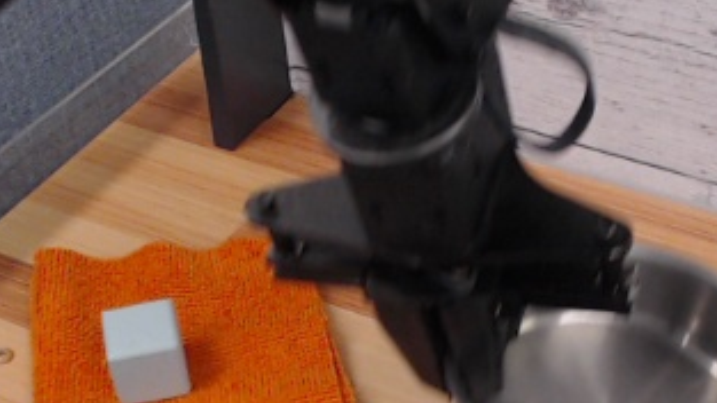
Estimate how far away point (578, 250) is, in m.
0.346
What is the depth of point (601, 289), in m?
0.361
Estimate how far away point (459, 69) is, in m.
0.320
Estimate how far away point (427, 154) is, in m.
0.314
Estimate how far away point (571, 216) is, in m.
0.352
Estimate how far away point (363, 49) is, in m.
0.297
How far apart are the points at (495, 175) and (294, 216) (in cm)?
5.4
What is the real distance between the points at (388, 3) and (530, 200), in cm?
8.2
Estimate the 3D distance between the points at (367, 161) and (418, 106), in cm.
1.8
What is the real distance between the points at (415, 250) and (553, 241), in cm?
3.5
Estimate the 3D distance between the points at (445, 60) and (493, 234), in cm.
5.7
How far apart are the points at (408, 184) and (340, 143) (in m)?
0.023
